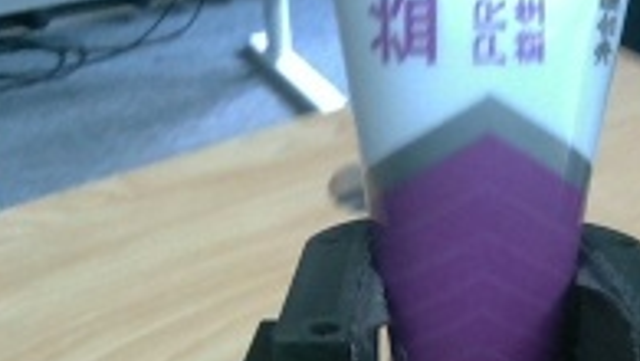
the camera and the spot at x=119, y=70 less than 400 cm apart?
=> yep
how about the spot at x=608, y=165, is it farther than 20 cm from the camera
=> yep
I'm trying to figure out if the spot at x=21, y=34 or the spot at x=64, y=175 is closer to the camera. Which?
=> the spot at x=64, y=175
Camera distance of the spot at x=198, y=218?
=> ~37 cm
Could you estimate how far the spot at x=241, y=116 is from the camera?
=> ~172 cm
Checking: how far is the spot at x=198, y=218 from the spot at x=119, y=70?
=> ~164 cm
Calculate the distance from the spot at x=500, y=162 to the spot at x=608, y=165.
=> ~34 cm
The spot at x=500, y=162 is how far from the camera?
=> ~8 cm
